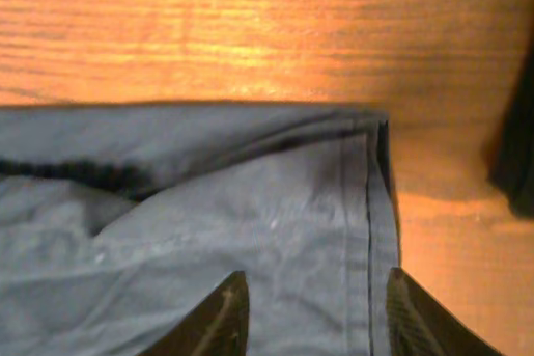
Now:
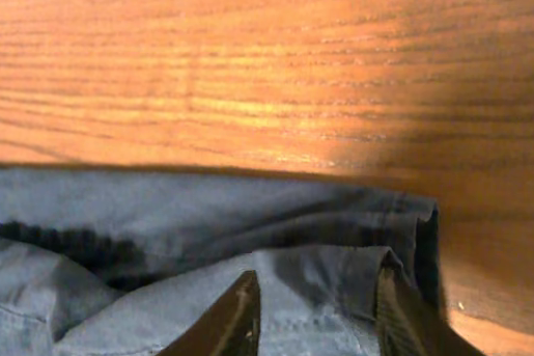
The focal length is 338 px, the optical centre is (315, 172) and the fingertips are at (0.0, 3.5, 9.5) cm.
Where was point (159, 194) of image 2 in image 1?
[161, 125]
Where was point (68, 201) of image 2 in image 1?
[63, 137]
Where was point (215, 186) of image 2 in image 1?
[214, 115]
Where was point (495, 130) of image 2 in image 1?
[423, 66]
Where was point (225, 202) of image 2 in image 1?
[224, 127]
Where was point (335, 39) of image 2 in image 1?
out of view
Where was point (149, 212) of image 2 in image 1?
[152, 140]
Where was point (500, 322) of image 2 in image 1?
[429, 196]
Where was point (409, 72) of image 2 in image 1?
[365, 25]
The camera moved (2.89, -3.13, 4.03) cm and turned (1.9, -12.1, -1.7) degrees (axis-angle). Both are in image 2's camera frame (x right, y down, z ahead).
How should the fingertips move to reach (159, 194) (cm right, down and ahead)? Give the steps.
In image 1: (161, 125)
Lens distortion: small
With the camera's turn undone = (161, 125) rotated by (-1.9, 12.1, 1.7) degrees = (242, 136)
Disparity in x = 242 - 159 = 83 px
Pixels from centre = 242 - 315 = -73 px
Depth = (focal length × move right - pixels from centre × move ahead) / disparity = (338 × 2.89 - (-73) × 4.03) / 83 = (976.82 - (-294.19)) / 83 = 1271.01 / 83 = 15.3 cm
Right of the camera = (x - centre x) × depth / focal length = (159 - 315) × 15.3 / 338 = -7.1 cm
Down from the camera = (y - centre y) × depth / focal length = (194 - 172) × 15.3 / 338 = 1.0 cm
From the fingertips = (right, down, depth) - fingertips = (-7.1, 1.0, 15.3) - (0.0, 3.5, 9.5) = (-7.1, -2.5, 5.8) cm
Is that point where the fingertips would close? no
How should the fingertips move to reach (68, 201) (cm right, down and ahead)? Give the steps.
In image 1: (63, 137)
Lens distortion: small
With the camera's turn undone = (63, 137) rotated by (-1.9, 12.1, 1.7) degrees = (162, 146)
Disparity in x = 162 - 68 = 94 px
Pixels from centre = 162 - 315 = -153 px
Depth = (focal length × move right - pixels from centre × move ahead) / disparity = (338 × 2.89 - (-153) × 4.03) / 94 = (976.82 - (-616.59)) / 94 = 1593.41 / 94 = 17.0 cm
Right of the camera ≈ -12.6 cm
Down from the camera ≈ 1.5 cm
From the fingertips = (right, down, depth) - fingertips = (-12.6, 1.5, 17.0) - (0.0, 3.5, 9.5) = (-12.6, -2.0, 7.5) cm
Is that point where the fingertips would close? no
